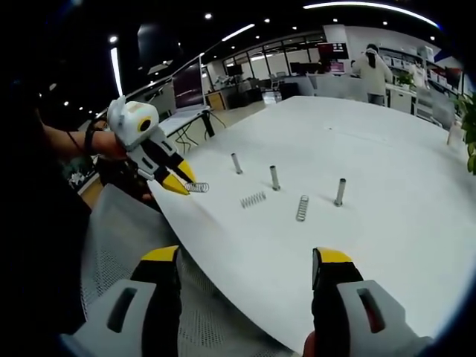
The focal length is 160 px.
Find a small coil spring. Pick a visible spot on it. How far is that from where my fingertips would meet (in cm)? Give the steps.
Where the fingertips would meet: at (248, 253), depth ≈ 12.5 cm
Small coil spring: at (255, 198), depth ≈ 33.1 cm
Ahead = object depth - fingertip depth = 33.1 - 12.5 = 20.6 cm
Right of the fingertips ≈ 2.1 cm
Down from the fingertips ≈ -2.6 cm
Distance = √(ahead² + right² + down²) = √(20.6² + 2.1² + (-2.6)²) = 20.9 cm
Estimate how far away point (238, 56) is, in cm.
470.3
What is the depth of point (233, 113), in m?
4.307
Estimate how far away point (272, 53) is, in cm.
438.7
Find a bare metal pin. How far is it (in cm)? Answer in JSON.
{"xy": [338, 201], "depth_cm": 25.1}
